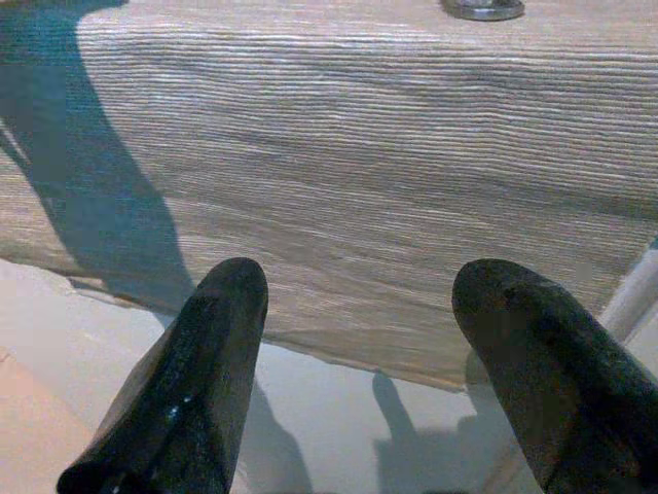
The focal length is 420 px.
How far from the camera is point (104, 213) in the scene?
7.78 inches

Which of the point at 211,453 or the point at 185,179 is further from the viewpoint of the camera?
the point at 185,179

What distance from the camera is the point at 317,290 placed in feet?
0.628

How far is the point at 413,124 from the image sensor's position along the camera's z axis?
11.7cm

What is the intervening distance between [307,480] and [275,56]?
0.464 metres

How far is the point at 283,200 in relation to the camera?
156 millimetres

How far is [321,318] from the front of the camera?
20.7 centimetres

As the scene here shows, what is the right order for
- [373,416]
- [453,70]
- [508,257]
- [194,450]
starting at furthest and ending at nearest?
[373,416] > [508,257] > [453,70] > [194,450]

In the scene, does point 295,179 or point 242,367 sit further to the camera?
point 295,179

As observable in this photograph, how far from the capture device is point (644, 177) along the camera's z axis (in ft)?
0.347

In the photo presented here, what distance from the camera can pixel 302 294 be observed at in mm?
197

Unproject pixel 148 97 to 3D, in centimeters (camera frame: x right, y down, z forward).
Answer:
(-6.2, -5.0, 14.2)

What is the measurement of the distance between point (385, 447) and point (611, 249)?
0.839 feet

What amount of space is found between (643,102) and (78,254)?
254mm

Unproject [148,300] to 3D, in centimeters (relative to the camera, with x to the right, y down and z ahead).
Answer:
(-11.0, 3.5, 25.4)

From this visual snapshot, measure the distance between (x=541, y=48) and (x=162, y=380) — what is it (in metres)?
0.107

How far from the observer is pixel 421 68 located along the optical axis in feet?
0.357

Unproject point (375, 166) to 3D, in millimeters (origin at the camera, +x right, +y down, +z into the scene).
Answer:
(15, -24, 130)

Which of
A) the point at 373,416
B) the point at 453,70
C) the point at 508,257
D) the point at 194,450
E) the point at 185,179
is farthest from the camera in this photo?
the point at 373,416

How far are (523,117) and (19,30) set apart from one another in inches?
6.64

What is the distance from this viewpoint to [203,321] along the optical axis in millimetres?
72

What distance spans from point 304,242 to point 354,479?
33.0 cm

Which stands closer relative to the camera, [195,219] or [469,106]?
[469,106]
